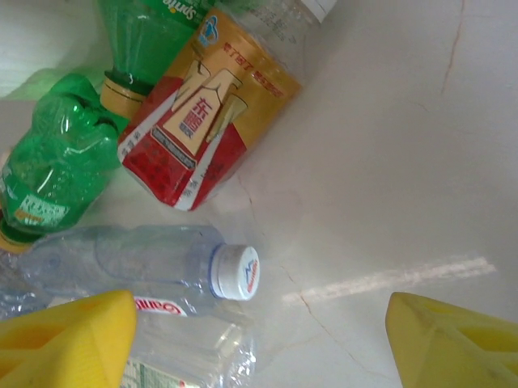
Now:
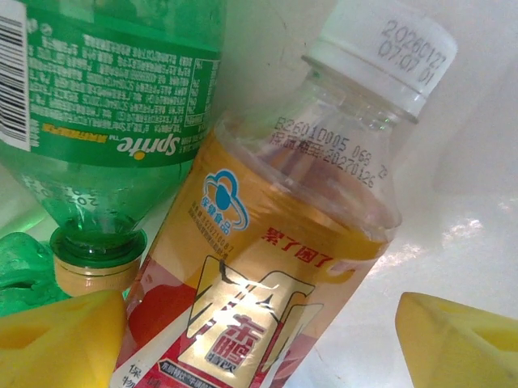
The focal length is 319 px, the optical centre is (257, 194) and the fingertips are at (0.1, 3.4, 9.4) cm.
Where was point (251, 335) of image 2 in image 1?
[205, 110]
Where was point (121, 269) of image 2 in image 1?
[143, 97]
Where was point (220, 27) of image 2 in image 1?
out of view
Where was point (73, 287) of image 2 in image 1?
[112, 103]
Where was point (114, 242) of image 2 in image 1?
[144, 78]
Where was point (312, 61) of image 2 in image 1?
out of view
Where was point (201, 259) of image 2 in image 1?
[190, 62]
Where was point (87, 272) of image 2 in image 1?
[124, 91]
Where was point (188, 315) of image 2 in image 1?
[175, 95]
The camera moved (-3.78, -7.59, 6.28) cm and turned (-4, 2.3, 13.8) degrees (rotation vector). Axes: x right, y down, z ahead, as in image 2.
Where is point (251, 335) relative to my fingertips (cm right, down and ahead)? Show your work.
Same point in image 1: (205, 110)
Lens distortion: small
Corrected for the turn = (205, 110) rotated by (4, -2.3, -13.8) degrees = (169, 102)
Shift in y = 102 - 335 = -233 px
Pixels from centre = 102 - 194 = -92 px
Depth = (focal length · move down - pixels from centre · move ahead) / shift = (319 · (-7.59) - (-92) · 6.28) / (-233) = (-2421.21 - (-577.76)) / (-233) = -1843.45 / (-233) = 7.9 cm
Right of the camera = (x - centre x) · depth / focal length = (251 - 257) · 7.9 / 319 = -0.1 cm
Down from the camera = (y - centre y) · depth / focal length = (335 - 194) · 7.9 / 319 = 3.5 cm
Offset = (right, down, depth) - fingertips = (-0.1, 3.5, 7.9) - (0.1, 3.4, 9.4) = (-0.2, 0.1, -1.5) cm
If I closed now, would that point be between the fingertips? yes
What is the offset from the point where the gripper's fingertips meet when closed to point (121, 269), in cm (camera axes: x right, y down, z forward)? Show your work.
Same point in image 1: (143, 97)
Lens distortion: small
Corrected for the turn = (143, 97) rotated by (4, -2.3, -13.8) degrees = (102, 104)
Shift in y = 104 - 269 = -165 px
Pixels from centre = 104 - 194 = -90 px
Depth = (focal length · move down - pixels from centre · move ahead) / shift = (319 · (-7.59) - (-90) · 6.28) / (-165) = (-2421.21 - (-565.2)) / (-165) = -1856.01 / (-165) = 11.2 cm
Right of the camera = (x - centre x) · depth / focal length = (121 - 257) · 11.2 / 319 = -4.8 cm
Down from the camera = (y - centre y) · depth / focal length = (269 - 194) · 11.2 / 319 = 2.6 cm
Offset = (right, down, depth) - fingertips = (-4.8, 2.6, 11.2) - (0.1, 3.4, 9.4) = (-4.9, -0.8, 1.8) cm
If I closed now, would that point be between the fingertips? no
